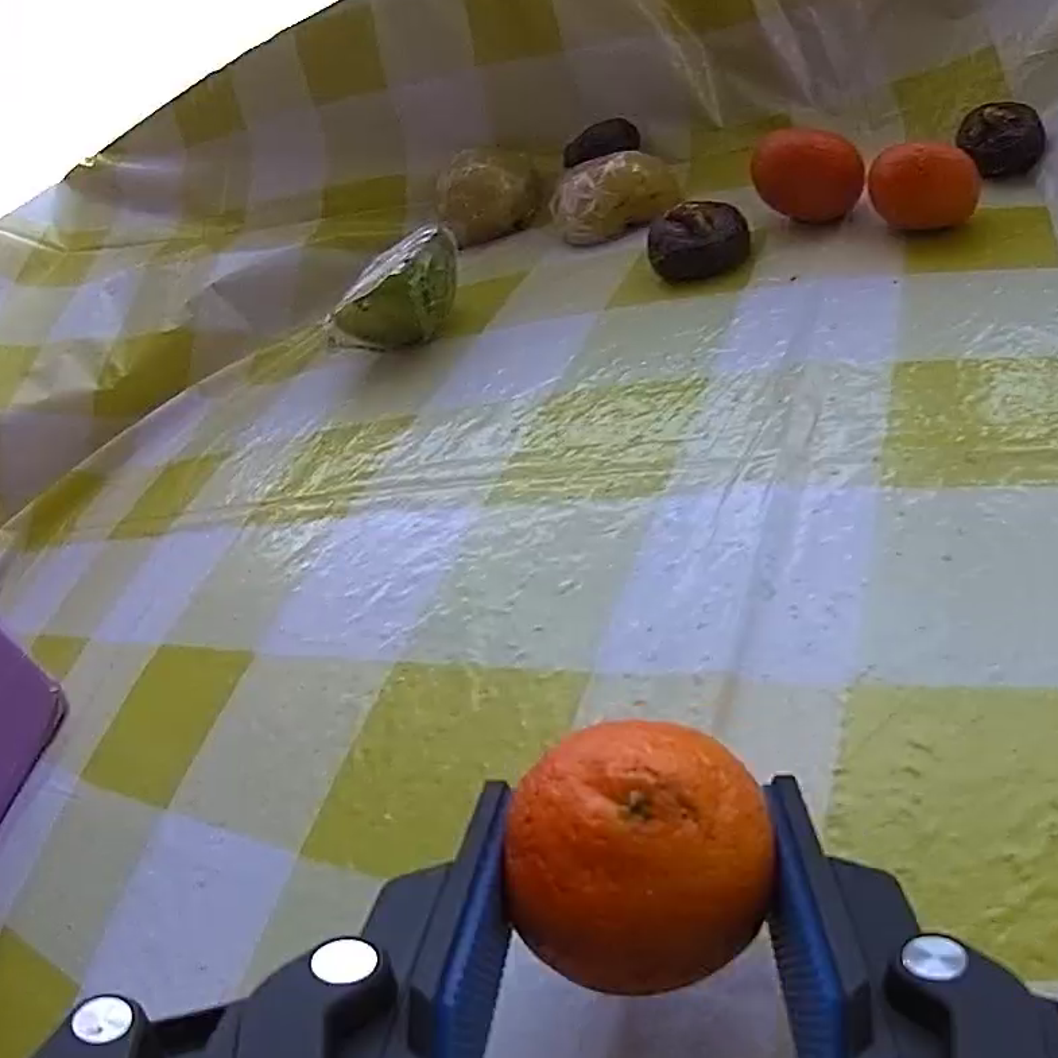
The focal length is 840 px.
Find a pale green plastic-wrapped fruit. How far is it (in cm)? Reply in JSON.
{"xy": [395, 301], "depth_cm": 31.4}
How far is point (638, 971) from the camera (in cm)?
9.7
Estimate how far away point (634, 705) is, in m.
0.172
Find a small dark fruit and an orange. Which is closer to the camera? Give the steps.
Small dark fruit: at (696, 240), depth ≈ 29.0 cm
Orange: at (635, 830), depth ≈ 9.6 cm
Depths: 9.6 < 29.0
Answer: orange
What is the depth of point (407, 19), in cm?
37.2
